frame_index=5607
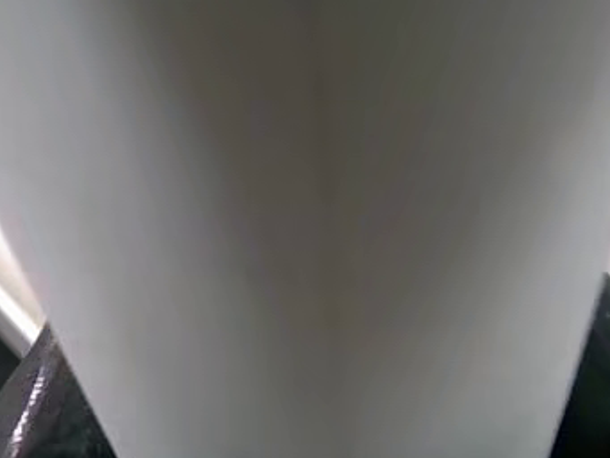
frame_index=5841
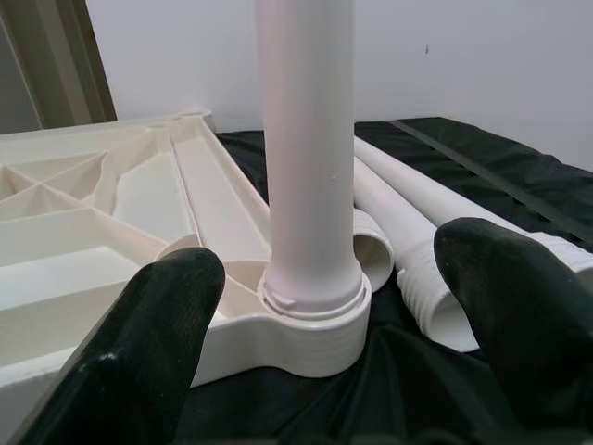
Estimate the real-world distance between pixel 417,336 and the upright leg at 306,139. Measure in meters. 0.113 m
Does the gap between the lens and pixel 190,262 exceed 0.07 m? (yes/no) yes
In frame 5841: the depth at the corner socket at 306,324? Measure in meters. 0.153 m
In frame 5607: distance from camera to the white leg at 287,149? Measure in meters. 0.048 m
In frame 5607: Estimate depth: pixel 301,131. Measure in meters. 0.047 m
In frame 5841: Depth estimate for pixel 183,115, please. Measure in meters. 0.537 m
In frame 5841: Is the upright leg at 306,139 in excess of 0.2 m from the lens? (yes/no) no
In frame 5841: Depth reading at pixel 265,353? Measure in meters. 0.168 m
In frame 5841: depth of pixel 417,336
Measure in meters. 0.180 m
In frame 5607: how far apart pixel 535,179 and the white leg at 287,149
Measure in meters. 0.019 m
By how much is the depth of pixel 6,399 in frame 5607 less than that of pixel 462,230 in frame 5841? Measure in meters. 0.028 m
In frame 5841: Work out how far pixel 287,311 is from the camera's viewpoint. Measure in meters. 0.158 m
